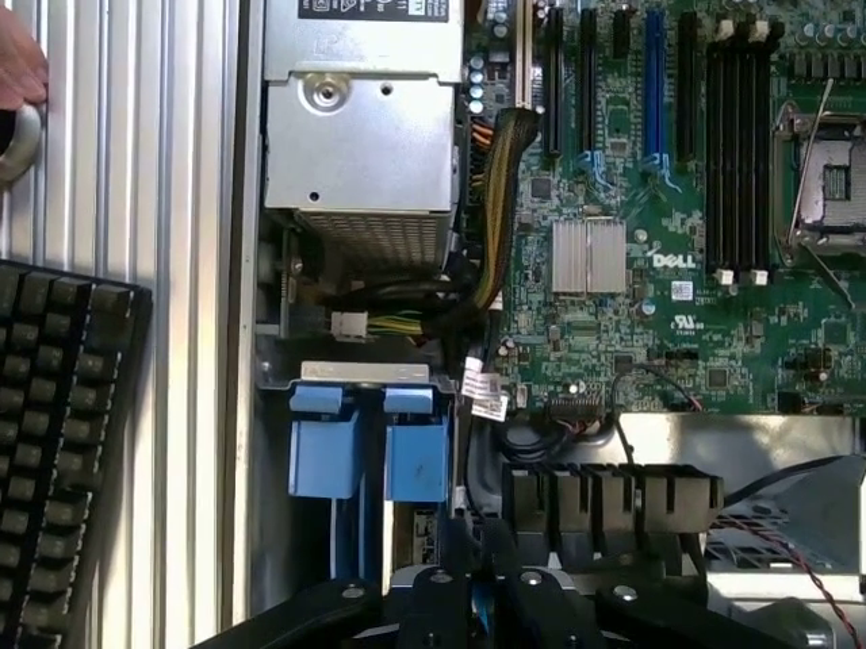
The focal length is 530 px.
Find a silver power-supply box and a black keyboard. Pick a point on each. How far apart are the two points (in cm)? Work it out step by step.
Silver power-supply box: pixel (361, 73), depth ~ 17.6 cm
Black keyboard: pixel (73, 330), depth ~ 30.8 cm
Gap in the image plane ~ 20.5 cm
Depth gap = 30.8 - 17.6 = 13.2 cm
Distance = sqrt(gap in the image plane**2 + depth gap**2) = sqrt(20.5**2 + 13.2**2) = 24.4 cm
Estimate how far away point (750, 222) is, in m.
0.316
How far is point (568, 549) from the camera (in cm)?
24.1
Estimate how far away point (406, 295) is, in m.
0.255
